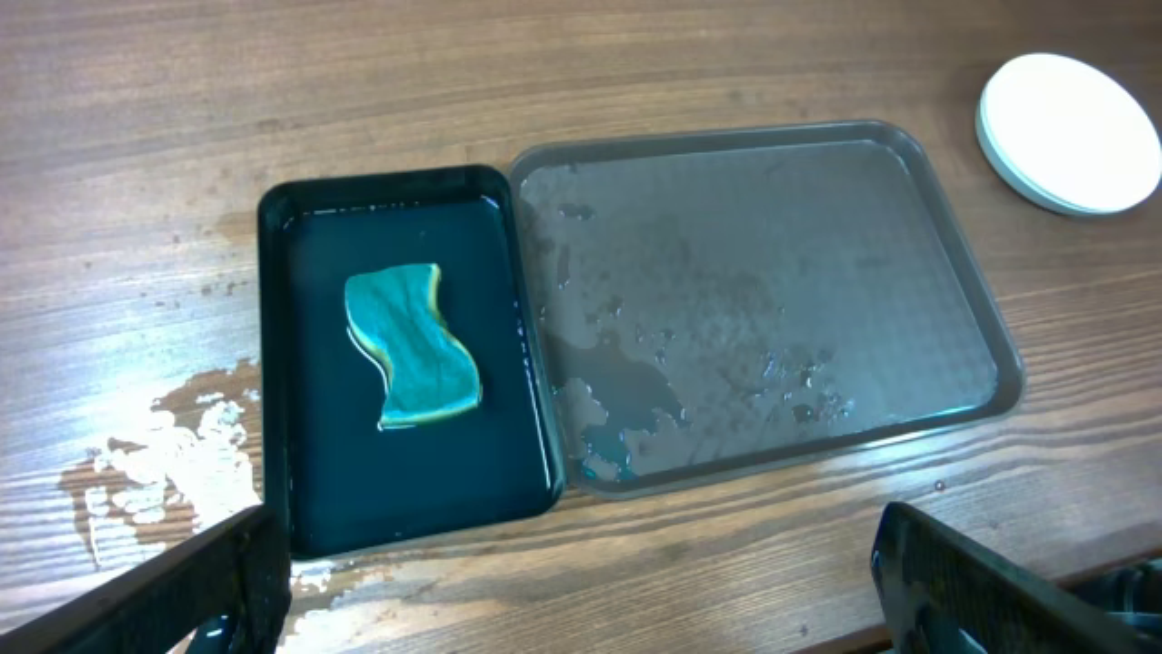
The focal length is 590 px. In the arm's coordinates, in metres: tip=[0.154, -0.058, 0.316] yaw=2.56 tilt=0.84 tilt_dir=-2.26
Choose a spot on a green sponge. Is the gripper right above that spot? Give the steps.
Green sponge: pixel (396, 326)
Spot straight below the gripper: (518, 554)
Error right in the picture ≈ -0.094 m
Error up in the picture ≈ 0.149 m
Picture right, in the arm's axes = (cos(yaw), sin(yaw)) = (cos(2.56), sin(2.56)) = (-0.836, 0.549)
Picture up, in the arm's axes = (-sin(yaw), cos(yaw)) = (-0.549, -0.836)
Move = error right * picture right + error up * picture up = -0.094 * (-0.836, 0.549) + 0.149 * (-0.549, -0.836) = (-0.003, -0.176) m
New position = tip + move = (0.154, -0.058) + (-0.003, -0.176) = (0.151, -0.234) m
Distance to move = sqrt((-0.003)^2 + (-0.176)^2) = 0.176 m
Lined up (within 0.02 m)? 0.176 >= 0.02, so no
